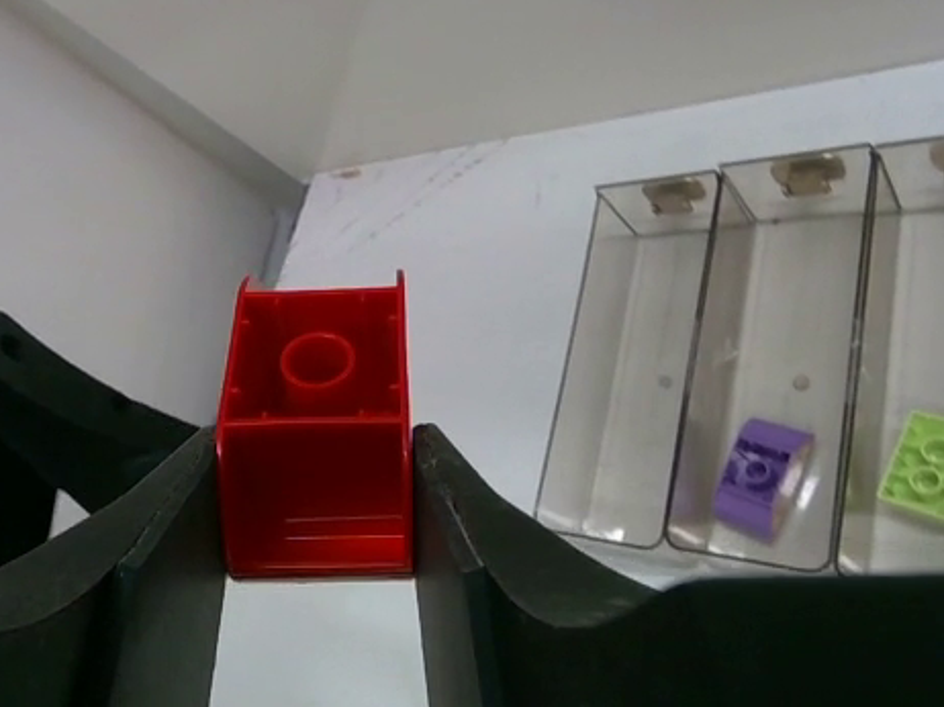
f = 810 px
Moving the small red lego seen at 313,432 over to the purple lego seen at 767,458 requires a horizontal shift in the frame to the right.
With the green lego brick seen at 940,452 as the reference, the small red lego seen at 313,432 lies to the left in the picture.
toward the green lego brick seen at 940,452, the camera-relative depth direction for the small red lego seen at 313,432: farther
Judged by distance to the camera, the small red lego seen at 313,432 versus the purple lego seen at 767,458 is closer.
